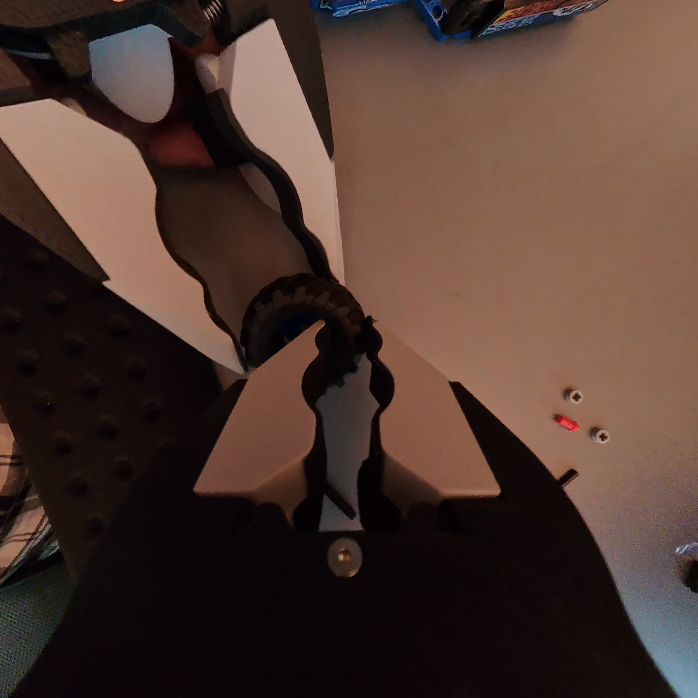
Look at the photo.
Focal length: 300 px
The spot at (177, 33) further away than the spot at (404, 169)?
No.
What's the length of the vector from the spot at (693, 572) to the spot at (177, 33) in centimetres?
Approximately 32.8 cm.
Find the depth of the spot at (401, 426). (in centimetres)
Approximately 7.8 cm.
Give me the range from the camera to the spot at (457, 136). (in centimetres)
Approximately 16.5 cm.
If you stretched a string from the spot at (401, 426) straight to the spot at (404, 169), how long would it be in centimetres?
Approximately 14.8 cm.
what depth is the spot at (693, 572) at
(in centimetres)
Approximately 16.5 cm.
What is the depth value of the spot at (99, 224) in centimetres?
Approximately 8.3 cm.
